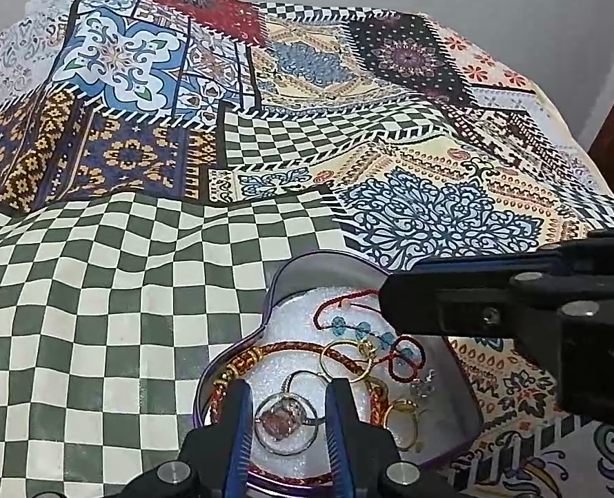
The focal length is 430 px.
Please compute the straight-line distance between point column 488, row 437 and point column 611, row 441. Report lengths in centimeters.
5.6 centimetres

Camera-to-point column 514, row 18 range? Report lengths in centimeters.
133.3 centimetres

depth from camera for point column 370, row 29
Report lengths in centimeters.
62.2 centimetres

Under 40 centimetres from the camera, point column 135, row 182?
Yes

Could you figure out which of point column 120, row 282 and point column 551, row 292 is farther away?
Point column 120, row 282

